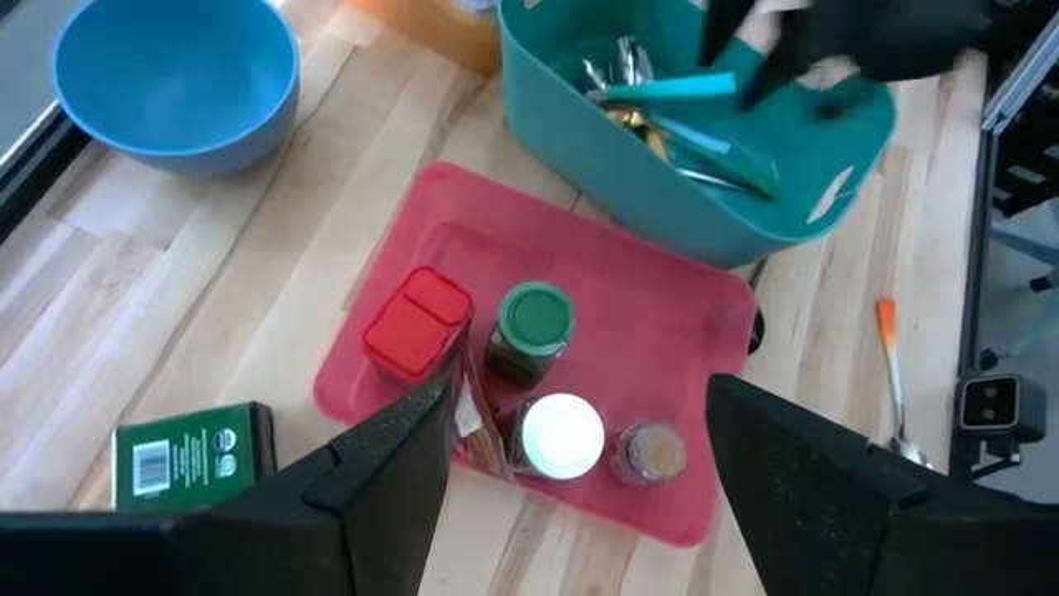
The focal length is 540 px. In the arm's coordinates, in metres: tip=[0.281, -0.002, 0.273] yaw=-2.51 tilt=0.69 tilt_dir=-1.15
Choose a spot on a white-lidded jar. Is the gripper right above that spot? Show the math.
White-lidded jar: at (563, 434)
Spot straight below the gripper: (501, 447)
Gap right in the image ≈ 0.034 m
Gap up in the image ≈ 0.007 m
Image right, in the arm's axes = (cos(yaw), sin(yaw)) = (cos(-2.51), sin(-2.51)) = (-0.807, -0.590)
Image up, in the arm's axes = (-sin(yaw), cos(yaw)) = (0.590, -0.807)
Move = gap right × image right + gap up × image up = 0.034 × (-0.807, -0.590) + 0.007 × (0.590, -0.807) = (-0.023, -0.026) m
Target = tip + move = (0.281, -0.002) + (-0.023, -0.026) = (0.258, -0.028) m
Distance to move = √((-0.023)² + (-0.026)²) = 0.035 m
Lined up (within 0.02 m)? 0.035 ≥ 0.02, so no
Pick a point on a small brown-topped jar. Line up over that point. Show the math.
Small brown-topped jar: at (651, 454)
Spot straight below the gripper: (501, 447)
Gap right in the image ≈ 0.102 m
Gap up in the image ≈ 0.000 m
Image right, in the arm's axes = (cos(yaw), sin(yaw)) = (cos(-2.51), sin(-2.51)) = (-0.807, -0.590)
Image up, in the arm's axes = (-sin(yaw), cos(yaw)) = (0.590, -0.807)
Move = gap right × image right + gap up × image up = 0.102 × (-0.807, -0.590) + 0.000 × (0.590, -0.807) = (-0.082, -0.060) m
Target = tip + move = (0.281, -0.002) + (-0.082, -0.060) = (0.199, -0.062) m
Distance to move = √((-0.082)² + (-0.060)²) = 0.102 m
Lined up before the move (within 0.02 m)? 0.102 ≥ 0.02, so no
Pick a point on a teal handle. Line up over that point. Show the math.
Teal handle: at (695, 91)
Spot straight below the gripper: (501, 447)
Gap right in the image ≈ 0.170 m
Gap up in the image ≈ 0.299 m
Image right, in the arm's axes = (cos(yaw), sin(yaw)) = (cos(-2.51), sin(-2.51)) = (-0.807, -0.590)
Image up, in the arm's axes = (-sin(yaw), cos(yaw)) = (0.590, -0.807)
Move = gap right × image right + gap up × image up = 0.170 × (-0.807, -0.590) + 0.299 × (0.590, -0.807) = (0.039, -0.342) m
Target = tip + move = (0.281, -0.002) + (0.039, -0.342) = (0.320, -0.344) m
Distance to move = √(0.039² + (-0.342)²) = 0.344 m
Lined up before the move (within 0.02 m)? 0.344 ≥ 0.02, so no
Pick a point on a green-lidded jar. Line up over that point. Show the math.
Green-lidded jar: at (536, 325)
Spot straight below the gripper: (501, 447)
Gap right in the image ≈ 0.020 m
Gap up in the image ≈ 0.067 m
Image right, in the arm's axes = (cos(yaw), sin(yaw)) = (cos(-2.51), sin(-2.51)) = (-0.807, -0.590)
Image up, in the arm's axes = (-sin(yaw), cos(yaw)) = (0.590, -0.807)
Move = gap right × image right + gap up × image up = 0.020 × (-0.807, -0.590) + 0.067 × (0.590, -0.807) = (0.023, -0.066) m
Target = tip + move = (0.281, -0.002) + (0.023, -0.066) = (0.304, -0.068) m
Distance to move = √(0.023² + (-0.066)²) = 0.070 m
Lined up before the move (within 0.02 m)? 0.070 ≥ 0.02, so no
